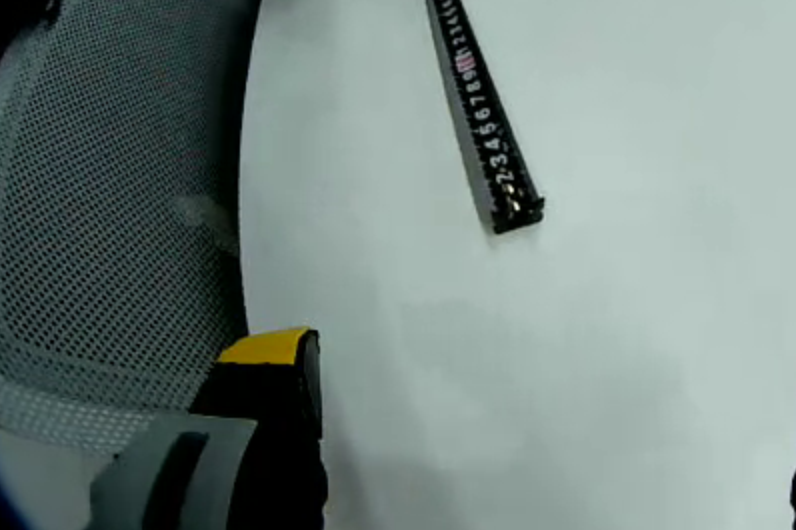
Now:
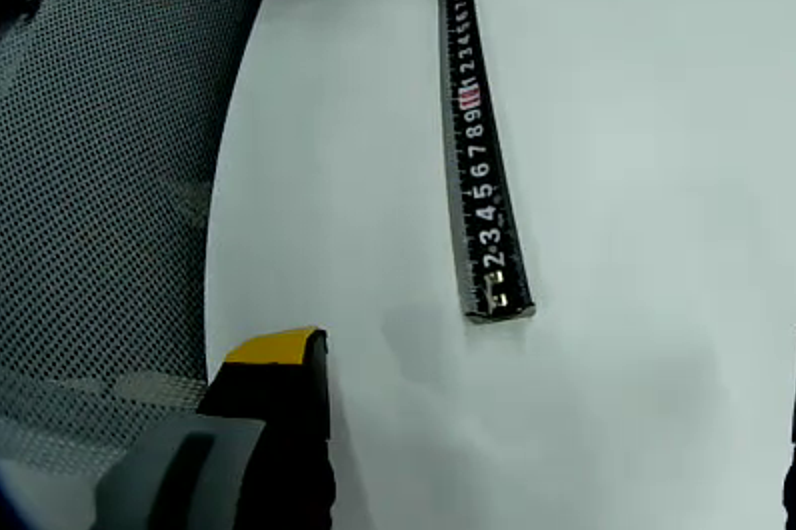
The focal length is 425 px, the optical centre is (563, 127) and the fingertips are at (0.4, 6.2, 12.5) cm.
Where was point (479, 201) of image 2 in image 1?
[498, 171]
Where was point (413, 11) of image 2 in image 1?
[402, 9]
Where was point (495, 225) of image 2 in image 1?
[516, 196]
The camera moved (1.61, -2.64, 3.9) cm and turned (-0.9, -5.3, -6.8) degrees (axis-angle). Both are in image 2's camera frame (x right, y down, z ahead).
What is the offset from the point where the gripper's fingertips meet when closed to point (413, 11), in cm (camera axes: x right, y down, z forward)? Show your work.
Same point in image 1: (402, 9)
Lens distortion: noticeable, but triangulation still works here
Without the rotation = (402, 9) rotated by (0.9, 5.3, 6.8) degrees = (460, -10)
Shift in x = 460 - 413 = 47 px
Pixels from centre = 460 - 563 = -103 px
Depth = (focal length * move right - pixels from centre * move ahead) / shift = (425 * 1.61 - (-103) * 3.9) / 47 = (684.25 - (-401.7)) / 47 = 1085.95 / 47 = 23.1 cm
Right of the camera ≈ -8.8 cm
Down from the camera ≈ -6.8 cm
From the fingertips = (right, down, depth) - fingertips = (-8.8, -6.8, 23.1) - (0.4, 6.2, 12.5) = (-9.2, -13.0, 10.6) cm
Between the fingers? no
